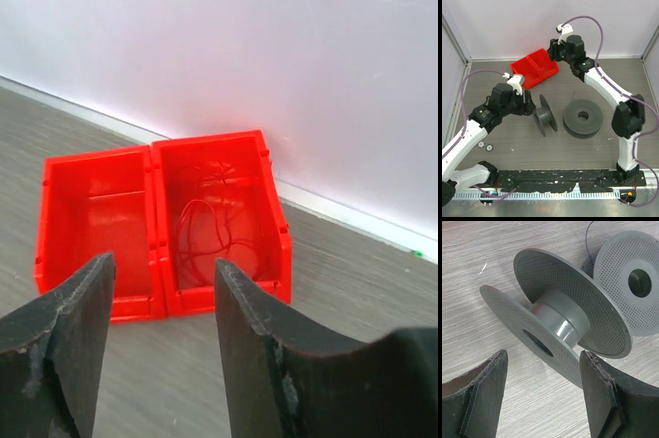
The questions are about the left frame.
300 millimetres forward along the gripper axis — would that still leave it short of the red bins at (96, 213)? no
Which direction and how far sideways to align the fingertips with the red bins at (96, 213)? left by 88 millimetres
